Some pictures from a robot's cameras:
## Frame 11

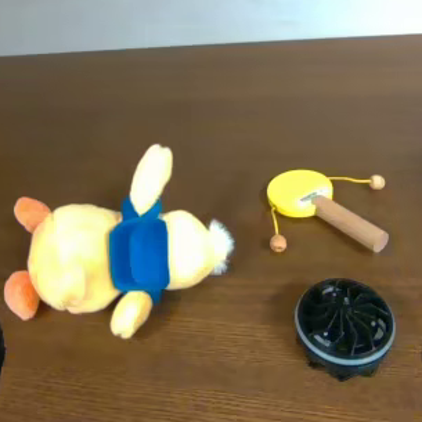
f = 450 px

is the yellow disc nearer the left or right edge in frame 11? right
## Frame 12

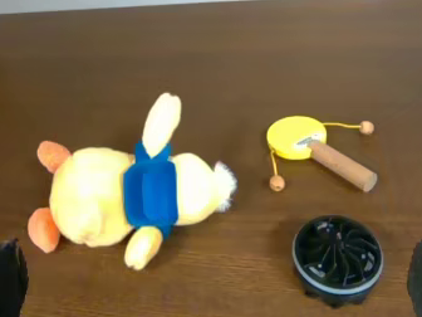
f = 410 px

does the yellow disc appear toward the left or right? right
